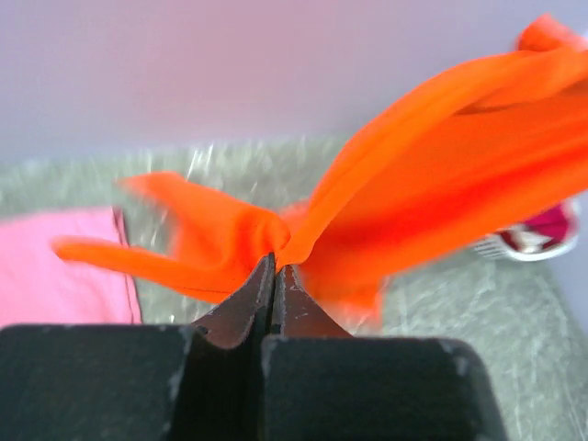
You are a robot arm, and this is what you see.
Question: Pixel (537, 307) or pixel (29, 20), which one's closer?
Answer: pixel (29, 20)

Question: Depth reading at pixel (123, 227) in centimetres?
Answer: 51.3 centimetres

Question: From this vantage point, how far off is pixel (374, 19) in centimetres?
Answer: 48.7 centimetres

Question: Between pixel (368, 25) and pixel (96, 31), what's closest to the camera?
Answer: pixel (96, 31)

Question: Now find how far pixel (374, 19) is from pixel (537, 307). (Unit: centimetres)
Answer: 64.5 centimetres

